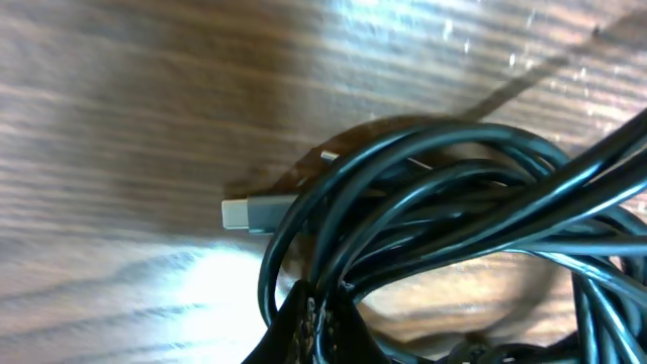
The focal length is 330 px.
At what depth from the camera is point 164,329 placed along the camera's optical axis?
105 millimetres

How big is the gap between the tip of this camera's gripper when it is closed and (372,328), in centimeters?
3.6

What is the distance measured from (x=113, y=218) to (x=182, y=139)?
0.03 meters

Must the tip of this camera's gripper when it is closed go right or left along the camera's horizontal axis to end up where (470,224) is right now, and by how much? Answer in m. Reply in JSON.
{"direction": "right", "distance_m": 0.037}

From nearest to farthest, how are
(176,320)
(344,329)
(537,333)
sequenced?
(344,329) → (176,320) → (537,333)

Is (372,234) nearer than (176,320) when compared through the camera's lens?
Yes

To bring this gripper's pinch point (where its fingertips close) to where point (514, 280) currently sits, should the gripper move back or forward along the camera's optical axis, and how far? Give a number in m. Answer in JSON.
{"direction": "forward", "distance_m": 0.024}

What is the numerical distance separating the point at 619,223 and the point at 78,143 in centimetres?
14.0

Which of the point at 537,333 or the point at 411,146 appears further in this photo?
the point at 537,333

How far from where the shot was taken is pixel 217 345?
11.2cm

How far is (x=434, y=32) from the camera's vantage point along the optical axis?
0.256ft

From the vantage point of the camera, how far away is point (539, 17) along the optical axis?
8.0cm

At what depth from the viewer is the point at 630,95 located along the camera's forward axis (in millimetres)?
93

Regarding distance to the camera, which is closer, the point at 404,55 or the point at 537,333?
the point at 404,55

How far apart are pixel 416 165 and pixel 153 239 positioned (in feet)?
0.25

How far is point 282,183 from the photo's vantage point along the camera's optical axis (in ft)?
0.29

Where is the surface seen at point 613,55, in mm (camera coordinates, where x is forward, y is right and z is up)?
(87, 77, 34)

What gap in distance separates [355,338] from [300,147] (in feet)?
0.15

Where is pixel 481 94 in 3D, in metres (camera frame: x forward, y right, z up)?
(0.086, 0.042, 0.023)

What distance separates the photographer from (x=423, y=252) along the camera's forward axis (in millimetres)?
87

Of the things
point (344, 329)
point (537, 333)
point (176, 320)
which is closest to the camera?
point (344, 329)

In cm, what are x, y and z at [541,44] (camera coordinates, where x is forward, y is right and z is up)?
(8.3, 5.5, 3.5)

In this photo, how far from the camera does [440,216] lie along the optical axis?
0.278 feet

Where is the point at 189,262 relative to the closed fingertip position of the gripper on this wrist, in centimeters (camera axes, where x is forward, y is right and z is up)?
(0.1, -3.8, 1.0)

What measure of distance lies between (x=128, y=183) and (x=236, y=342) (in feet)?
0.21

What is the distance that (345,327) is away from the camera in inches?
2.62

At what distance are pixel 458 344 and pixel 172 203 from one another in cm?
11.9
